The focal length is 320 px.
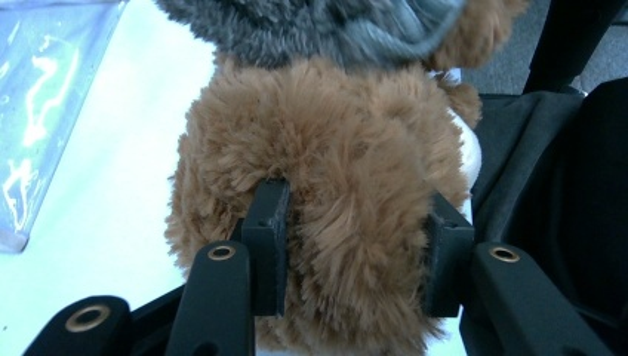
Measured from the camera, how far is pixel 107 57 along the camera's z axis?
28.4 centimetres

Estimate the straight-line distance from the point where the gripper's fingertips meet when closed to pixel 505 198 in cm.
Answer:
24.7

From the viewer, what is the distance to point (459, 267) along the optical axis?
74 mm

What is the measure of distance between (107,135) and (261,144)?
0.718ft

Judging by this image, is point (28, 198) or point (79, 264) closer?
point (79, 264)

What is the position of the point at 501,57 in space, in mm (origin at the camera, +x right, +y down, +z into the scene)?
(588, -380, 1002)

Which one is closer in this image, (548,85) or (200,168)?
(200,168)

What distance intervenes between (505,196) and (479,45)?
22.2 centimetres

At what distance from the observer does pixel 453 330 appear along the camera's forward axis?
6.77 inches

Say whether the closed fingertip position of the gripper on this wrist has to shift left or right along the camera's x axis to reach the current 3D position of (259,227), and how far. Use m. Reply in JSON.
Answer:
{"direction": "left", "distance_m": 0.021}

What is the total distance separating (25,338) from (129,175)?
0.379 feet

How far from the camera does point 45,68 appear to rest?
28.6 cm

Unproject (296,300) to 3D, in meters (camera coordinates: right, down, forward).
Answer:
(-0.004, 0.031, 0.083)

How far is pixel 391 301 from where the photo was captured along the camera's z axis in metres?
0.077

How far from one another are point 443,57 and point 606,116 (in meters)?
0.256

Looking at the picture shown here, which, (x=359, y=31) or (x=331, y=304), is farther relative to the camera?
(x=359, y=31)

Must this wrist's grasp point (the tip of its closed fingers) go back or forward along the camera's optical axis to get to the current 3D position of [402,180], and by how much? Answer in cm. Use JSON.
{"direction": "back", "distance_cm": 3.1}

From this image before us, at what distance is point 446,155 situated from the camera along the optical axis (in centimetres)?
9.9

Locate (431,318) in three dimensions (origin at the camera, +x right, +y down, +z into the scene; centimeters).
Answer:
(2.8, 3.4, 7.7)

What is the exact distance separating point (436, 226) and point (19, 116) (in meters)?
0.342

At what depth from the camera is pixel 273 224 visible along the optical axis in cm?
7.1

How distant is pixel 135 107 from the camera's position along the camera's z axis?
25.8 cm

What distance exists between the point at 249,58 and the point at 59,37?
0.314 metres

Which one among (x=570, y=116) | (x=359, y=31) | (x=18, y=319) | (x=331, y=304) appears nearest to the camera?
(x=331, y=304)

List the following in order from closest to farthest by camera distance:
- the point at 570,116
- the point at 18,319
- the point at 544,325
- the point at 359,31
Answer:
the point at 544,325 < the point at 359,31 < the point at 18,319 < the point at 570,116

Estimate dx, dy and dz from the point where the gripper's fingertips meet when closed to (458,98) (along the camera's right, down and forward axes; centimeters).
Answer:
(4.9, -3.9, 1.6)

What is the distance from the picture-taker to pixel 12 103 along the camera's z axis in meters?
0.275
